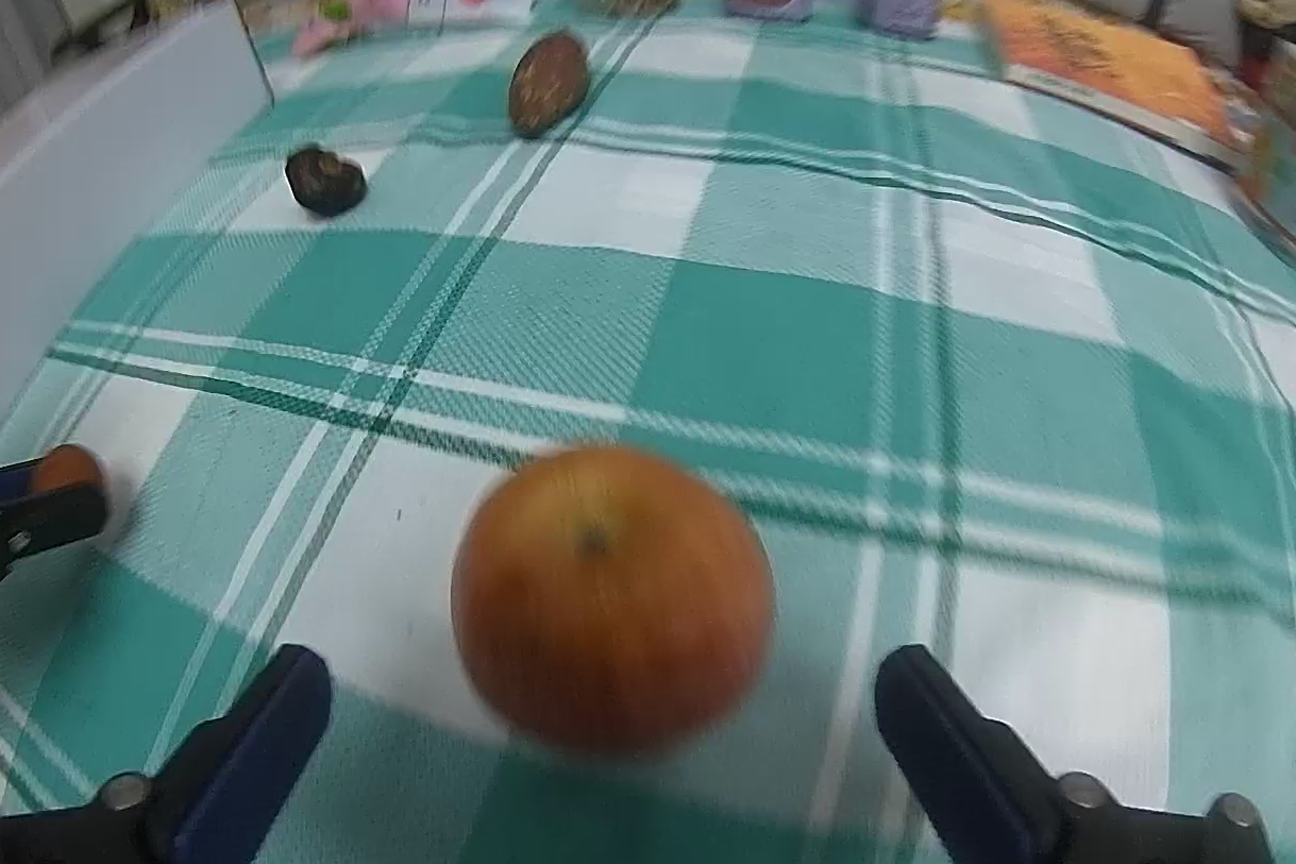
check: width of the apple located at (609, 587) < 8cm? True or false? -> true
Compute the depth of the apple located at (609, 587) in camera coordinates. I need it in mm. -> 108mm
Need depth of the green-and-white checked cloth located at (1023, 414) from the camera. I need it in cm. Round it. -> 18cm
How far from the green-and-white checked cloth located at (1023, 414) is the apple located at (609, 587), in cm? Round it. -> 16cm
